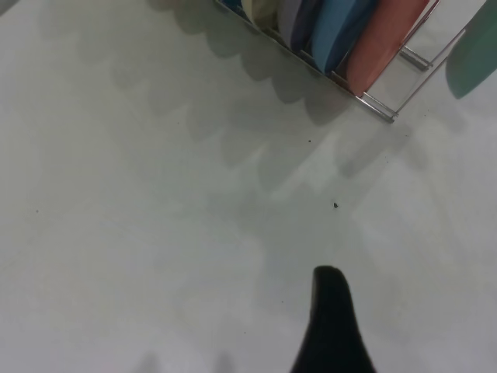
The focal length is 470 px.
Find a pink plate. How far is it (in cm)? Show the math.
Position in the image: (384, 43)
Endpoints: (363, 30), (397, 51)
Apparent size = √((397 - 363)² + (51 - 30)²) = 40 px
True size ≈ 3.1 cm
Distance from the camera = focal length × true size / apparent size = 470 × 3.1 / 40 = 36.4 cm
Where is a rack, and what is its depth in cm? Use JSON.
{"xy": [380, 109], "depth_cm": 48.6}
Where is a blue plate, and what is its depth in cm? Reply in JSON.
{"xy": [338, 31], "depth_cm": 33.1}
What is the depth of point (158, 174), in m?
0.399
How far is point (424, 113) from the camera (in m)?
0.501
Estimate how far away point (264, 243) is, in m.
0.400
